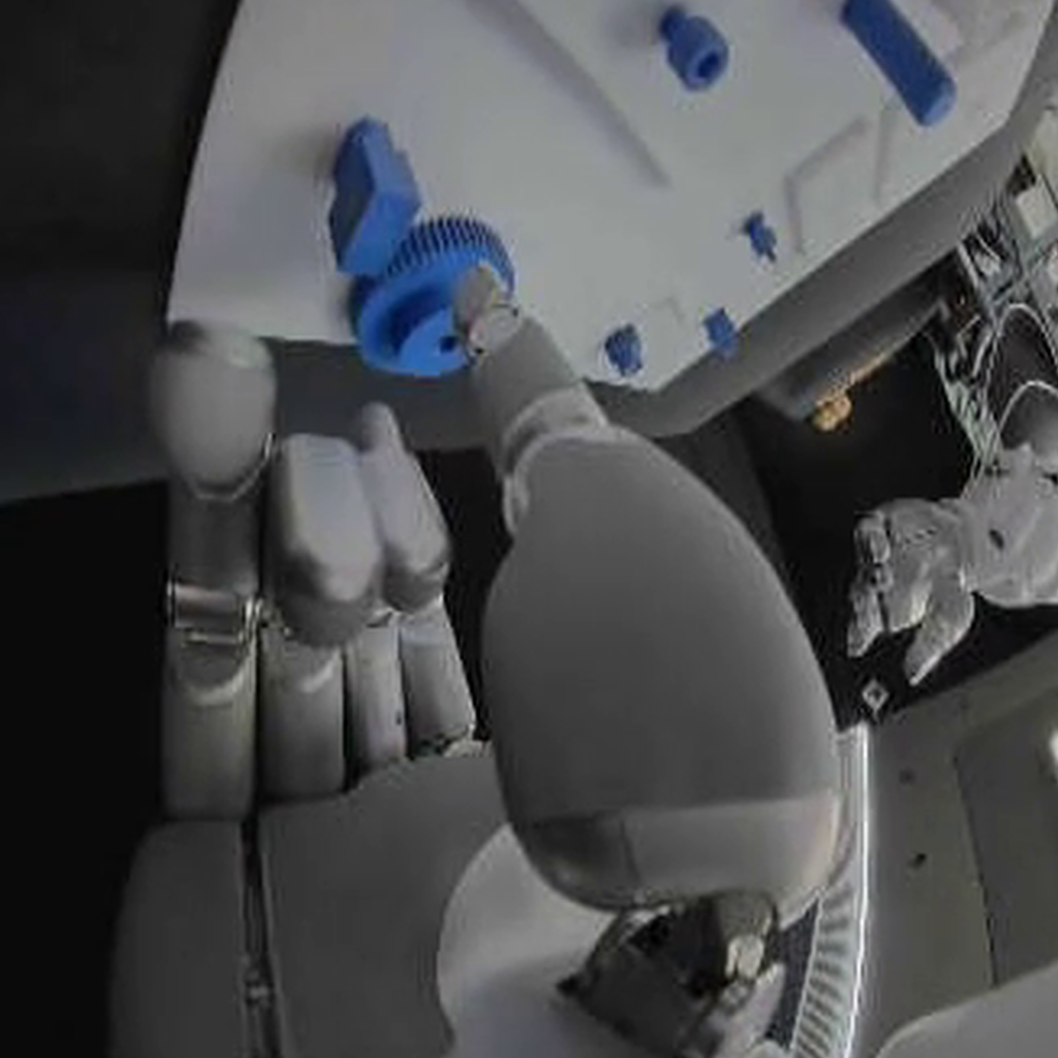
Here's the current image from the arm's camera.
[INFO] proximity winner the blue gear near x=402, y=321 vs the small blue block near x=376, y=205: small blue block
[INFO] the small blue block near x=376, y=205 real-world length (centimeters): 3
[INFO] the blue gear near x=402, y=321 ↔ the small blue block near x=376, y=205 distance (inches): 2
